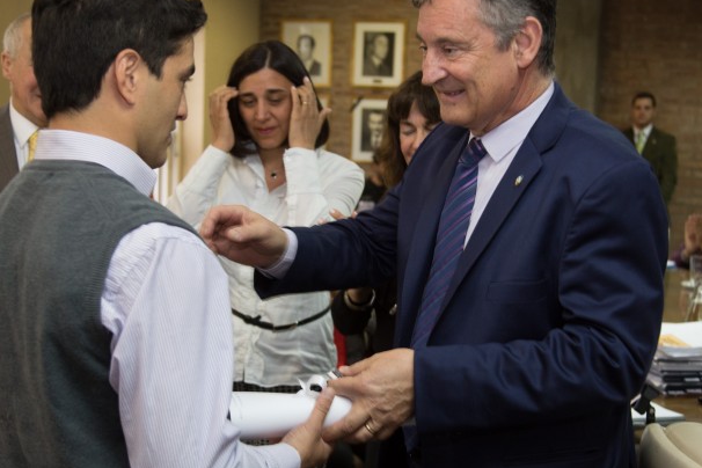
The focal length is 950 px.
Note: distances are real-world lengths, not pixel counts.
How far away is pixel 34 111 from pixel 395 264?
3.34ft

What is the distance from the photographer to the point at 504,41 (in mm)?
1593

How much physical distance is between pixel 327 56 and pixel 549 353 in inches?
362

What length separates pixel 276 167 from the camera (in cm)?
300

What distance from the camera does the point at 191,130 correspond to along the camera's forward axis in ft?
29.6

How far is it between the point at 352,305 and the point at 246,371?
1.17ft

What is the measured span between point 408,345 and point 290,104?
139 cm

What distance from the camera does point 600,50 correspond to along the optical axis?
380 inches

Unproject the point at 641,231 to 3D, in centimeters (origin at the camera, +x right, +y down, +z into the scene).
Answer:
(45, 0, 147)

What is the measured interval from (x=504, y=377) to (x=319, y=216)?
1.36 m

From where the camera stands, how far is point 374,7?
33.4 ft

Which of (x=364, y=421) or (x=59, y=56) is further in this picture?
(x=364, y=421)

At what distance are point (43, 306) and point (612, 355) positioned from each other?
83 centimetres

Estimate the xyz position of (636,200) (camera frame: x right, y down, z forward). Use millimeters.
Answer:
(443, -51, 1472)

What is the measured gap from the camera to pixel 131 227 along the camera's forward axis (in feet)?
3.75

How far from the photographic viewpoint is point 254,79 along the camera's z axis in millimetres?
2912

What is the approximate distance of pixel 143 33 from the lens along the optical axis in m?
1.23

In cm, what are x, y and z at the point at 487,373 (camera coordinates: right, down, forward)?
(21, 21, 144)

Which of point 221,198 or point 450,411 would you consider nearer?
point 450,411

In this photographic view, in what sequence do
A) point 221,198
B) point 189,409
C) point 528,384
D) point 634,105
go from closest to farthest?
point 189,409
point 528,384
point 221,198
point 634,105

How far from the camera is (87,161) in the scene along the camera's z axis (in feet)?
4.00

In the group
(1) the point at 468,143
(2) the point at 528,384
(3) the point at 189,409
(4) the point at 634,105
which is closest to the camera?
(3) the point at 189,409
